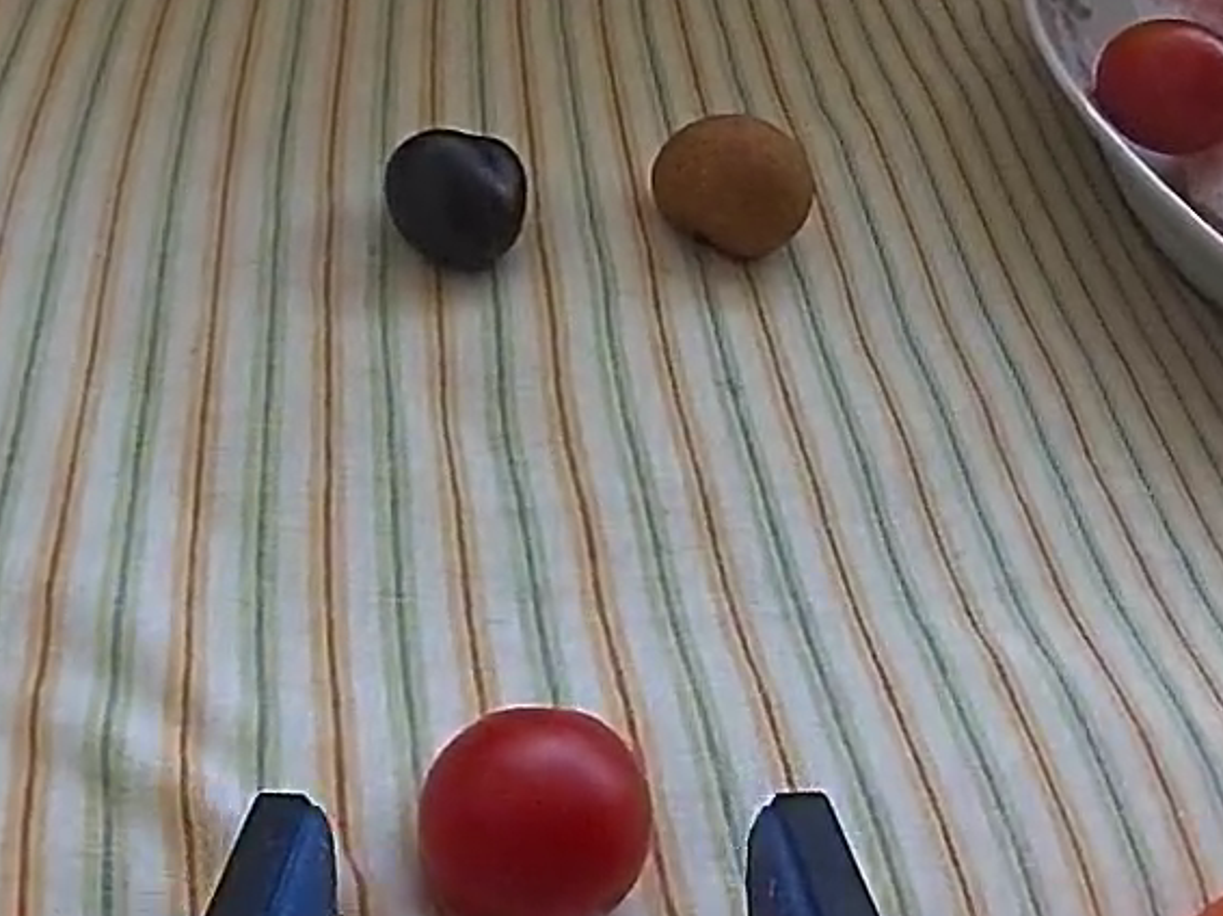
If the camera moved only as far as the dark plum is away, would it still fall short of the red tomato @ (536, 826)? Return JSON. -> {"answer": "no"}
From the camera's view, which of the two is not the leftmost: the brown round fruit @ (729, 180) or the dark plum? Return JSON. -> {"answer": "the brown round fruit"}
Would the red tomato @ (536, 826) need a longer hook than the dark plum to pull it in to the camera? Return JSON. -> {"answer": "no"}
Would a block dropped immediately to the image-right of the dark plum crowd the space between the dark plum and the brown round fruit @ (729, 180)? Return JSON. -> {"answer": "yes"}
